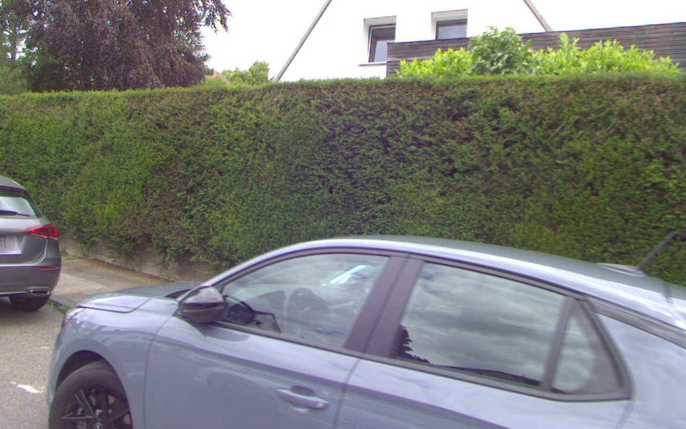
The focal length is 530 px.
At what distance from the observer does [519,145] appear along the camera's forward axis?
488 cm

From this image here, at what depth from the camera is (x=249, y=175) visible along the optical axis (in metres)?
6.47

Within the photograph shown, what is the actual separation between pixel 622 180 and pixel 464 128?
1.45 m

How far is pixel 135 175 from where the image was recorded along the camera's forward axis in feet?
25.0

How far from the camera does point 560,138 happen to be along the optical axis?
4.60 metres

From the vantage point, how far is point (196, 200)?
717 centimetres

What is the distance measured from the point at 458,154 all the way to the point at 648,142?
1.57 m

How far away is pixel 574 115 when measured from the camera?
457cm

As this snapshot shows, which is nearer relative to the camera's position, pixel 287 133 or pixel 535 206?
pixel 535 206

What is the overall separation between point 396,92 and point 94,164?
17.2 ft

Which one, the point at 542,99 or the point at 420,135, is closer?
the point at 542,99

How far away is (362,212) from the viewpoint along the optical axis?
18.4ft

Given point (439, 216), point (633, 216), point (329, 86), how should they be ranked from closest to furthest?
1. point (633, 216)
2. point (439, 216)
3. point (329, 86)

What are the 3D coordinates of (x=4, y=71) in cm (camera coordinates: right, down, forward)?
(-1199, -488, 1856)

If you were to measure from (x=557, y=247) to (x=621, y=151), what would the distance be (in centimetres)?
92

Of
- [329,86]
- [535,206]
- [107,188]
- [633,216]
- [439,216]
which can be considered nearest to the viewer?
[633,216]

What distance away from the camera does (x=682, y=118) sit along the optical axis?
4154 mm

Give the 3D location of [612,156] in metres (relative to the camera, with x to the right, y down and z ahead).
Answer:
(2.21, -0.46, 4.33)

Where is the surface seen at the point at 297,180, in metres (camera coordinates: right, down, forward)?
(-0.52, -0.37, 6.03)

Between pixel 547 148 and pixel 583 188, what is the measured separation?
0.47 m

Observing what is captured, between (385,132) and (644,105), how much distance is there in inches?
92.7

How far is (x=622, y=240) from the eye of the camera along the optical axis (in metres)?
4.32

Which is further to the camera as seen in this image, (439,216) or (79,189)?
(79,189)
